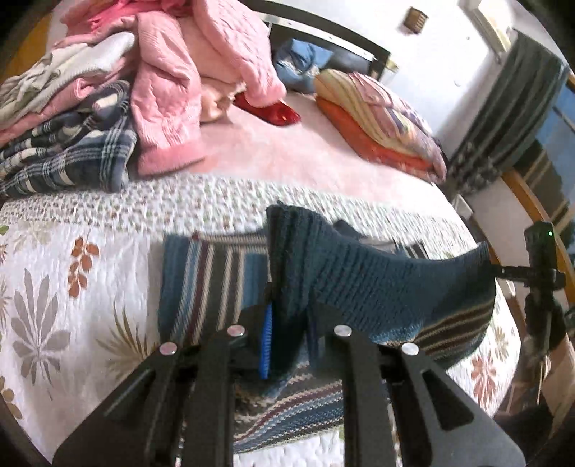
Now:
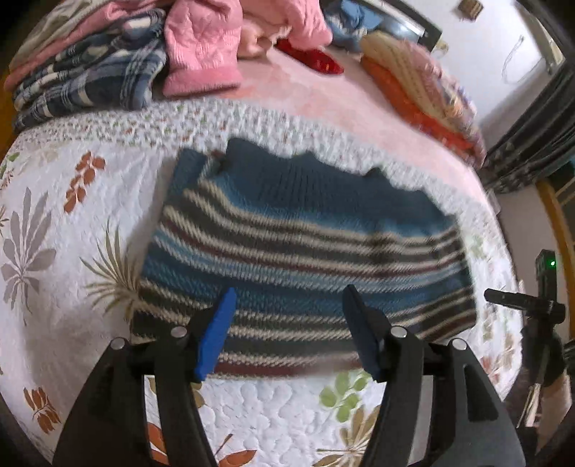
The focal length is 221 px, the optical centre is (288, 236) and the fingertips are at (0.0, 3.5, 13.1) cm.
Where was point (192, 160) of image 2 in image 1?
[178, 245]
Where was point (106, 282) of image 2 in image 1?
[123, 359]
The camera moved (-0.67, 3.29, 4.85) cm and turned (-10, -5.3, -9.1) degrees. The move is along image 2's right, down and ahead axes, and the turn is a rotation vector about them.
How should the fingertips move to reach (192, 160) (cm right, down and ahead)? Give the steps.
In image 1: (178, 245)
Lens distortion: too large to triangulate
Estimated depth ≈ 23.1 cm
Right of the camera ≈ -11.2 cm
Down from the camera ≈ -8.8 cm
From the fingertips = (right, down, depth) - fingertips = (-11.2, -8.8, 23.1) - (0.0, 3.5, 13.1) = (-11.2, -12.3, 10.0) cm
Between the fingers? no
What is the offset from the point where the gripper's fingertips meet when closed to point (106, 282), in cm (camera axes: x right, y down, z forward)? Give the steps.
In image 1: (123, 359)
Lens distortion: too large to triangulate
Estimated depth ≈ 16.8 cm
Right of the camera ≈ -19.0 cm
Down from the camera ≈ 4.8 cm
From the fingertips = (right, down, depth) - fingertips = (-19.0, 4.8, 16.8) - (0.0, 3.5, 13.1) = (-19.0, 1.3, 3.7) cm
Between the fingers? no
